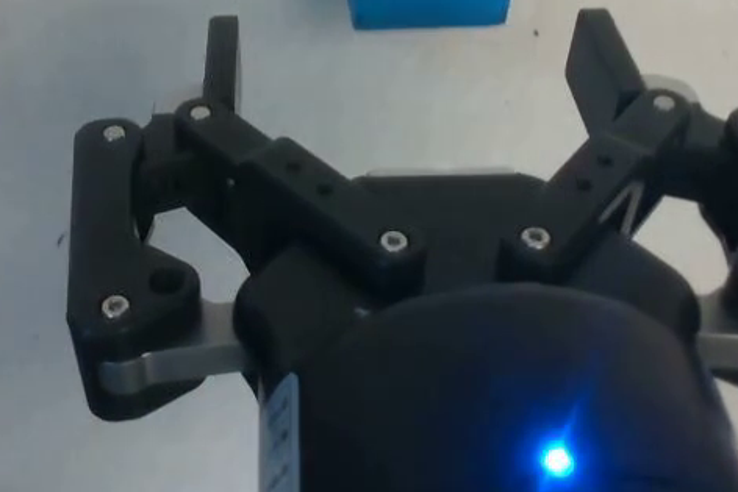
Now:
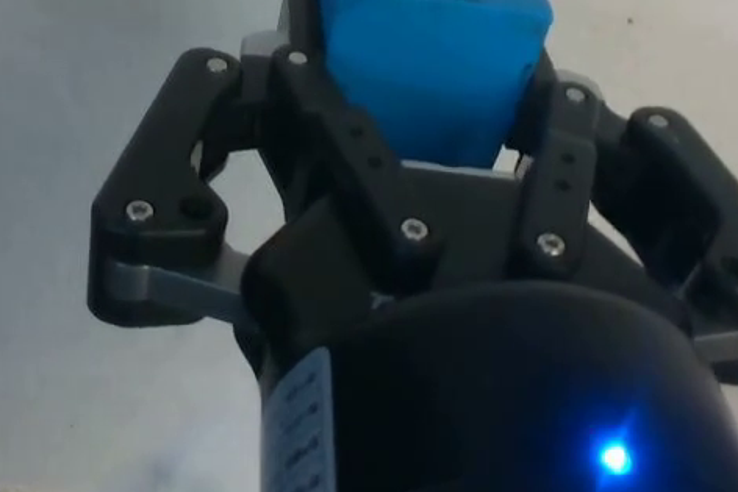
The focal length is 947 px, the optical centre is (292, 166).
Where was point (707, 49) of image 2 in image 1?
[635, 52]
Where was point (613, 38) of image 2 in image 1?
[517, 56]
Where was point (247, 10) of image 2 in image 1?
[89, 85]
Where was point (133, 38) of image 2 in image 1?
out of view
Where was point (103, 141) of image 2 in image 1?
out of view
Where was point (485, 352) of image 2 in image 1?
on the gripper
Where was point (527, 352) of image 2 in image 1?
on the gripper
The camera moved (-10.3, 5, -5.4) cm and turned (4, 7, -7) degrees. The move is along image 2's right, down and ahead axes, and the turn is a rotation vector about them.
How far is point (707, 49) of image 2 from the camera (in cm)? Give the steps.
In image 1: (635, 52)
Lens distortion: small
Without the rotation = (635, 52) rotated by (-4, -7, 7) degrees = (515, 155)
Parallax in x = 515 - 707 = -192 px
Pixels from centre = 515 - 292 = 223 px
Depth = (focal length · move right - pixels from centre · move ahead) / parallax = (947 · (-10.3) - 223 · (-5.4)) / (-192) = (-9754.1 - (-1204.2)) / (-192) = -8549.9 / (-192) = 44.5 cm
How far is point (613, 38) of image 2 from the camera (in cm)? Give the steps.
In image 1: (517, 56)
Lens distortion: small
Without the rotation = (517, 56) rotated by (-4, -7, 7) degrees = (404, 145)
Parallax in x = 404 - 613 = -209 px
Pixels from centre = 404 - 292 = 112 px
Depth = (focal length · move right - pixels from centre · move ahead) / parallax = (947 · (-10.3) - 112 · (-5.4)) / (-209) = (-9754.1 - (-604.8)) / (-209) = -9149.3 / (-209) = 43.8 cm
